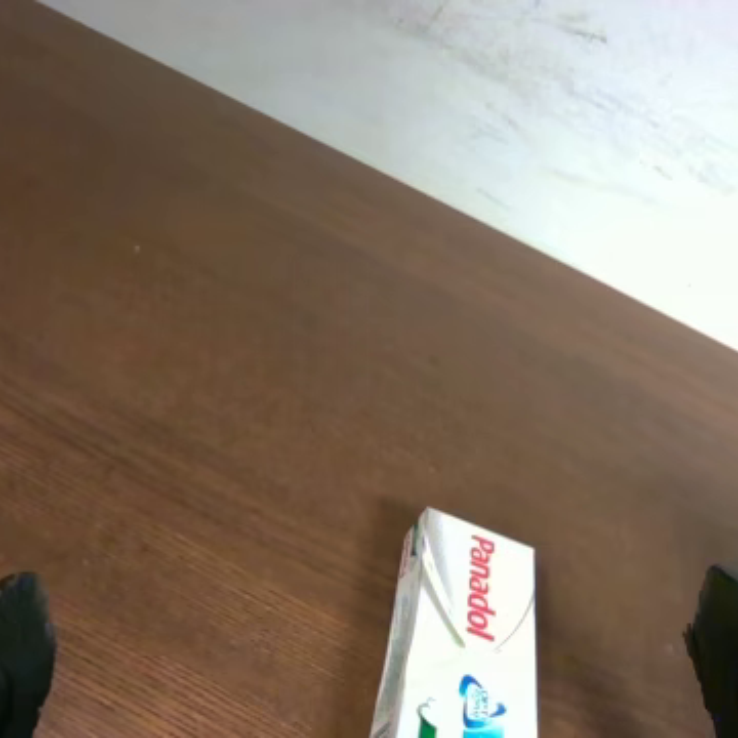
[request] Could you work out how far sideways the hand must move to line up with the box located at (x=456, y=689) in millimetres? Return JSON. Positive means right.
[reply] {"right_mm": 26}
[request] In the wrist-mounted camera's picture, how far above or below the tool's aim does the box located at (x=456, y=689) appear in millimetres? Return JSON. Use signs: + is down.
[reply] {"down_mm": 122}
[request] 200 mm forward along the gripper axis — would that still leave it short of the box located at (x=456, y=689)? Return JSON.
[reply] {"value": false}
